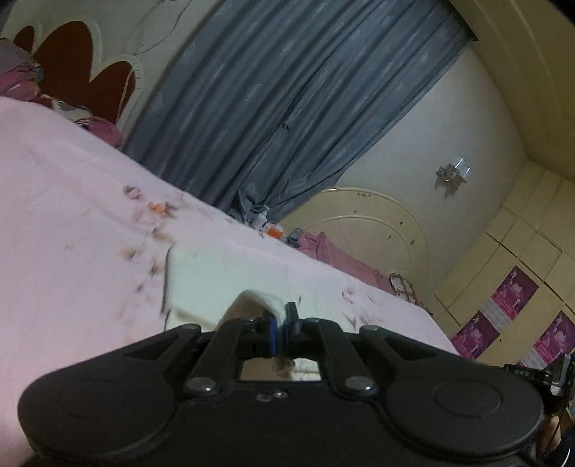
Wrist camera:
What distance is there between the cream headboard near <377, 230> and the pink floral bedsheet near <72, 215>? Use a full sentence.

Between the cream headboard near <377, 230> and the pink floral bedsheet near <72, 215>, the distance is 2.15 meters.

depth of the small pale cream garment near <216, 276>
Use a full sentence.

Judging by eye, the small pale cream garment near <216, 276> is 0.45 meters from the camera.

Which object, the pink floral bedsheet near <72, 215> or the cream headboard near <377, 230>, has more distance to the camera? Use a full sentence.

Of the pink floral bedsheet near <72, 215> and the cream headboard near <377, 230>, the camera is farther from the cream headboard.

